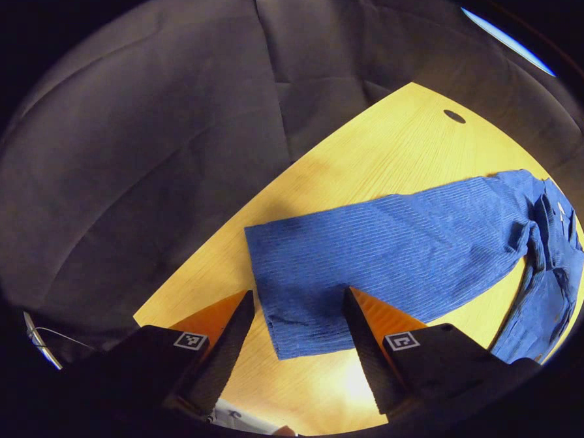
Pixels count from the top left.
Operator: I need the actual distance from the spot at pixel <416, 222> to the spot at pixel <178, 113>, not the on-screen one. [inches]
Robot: ~16.8 in
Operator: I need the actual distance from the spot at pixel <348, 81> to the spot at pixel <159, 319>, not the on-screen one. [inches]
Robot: ~25.2 in
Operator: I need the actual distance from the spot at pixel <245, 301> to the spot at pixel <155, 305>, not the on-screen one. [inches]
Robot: ~5.0 in
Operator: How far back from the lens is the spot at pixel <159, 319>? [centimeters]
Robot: About 16.1 cm from the camera.
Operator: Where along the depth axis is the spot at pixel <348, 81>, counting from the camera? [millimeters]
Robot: 409 mm from the camera.
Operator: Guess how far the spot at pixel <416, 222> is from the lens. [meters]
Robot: The depth is 0.185 m.
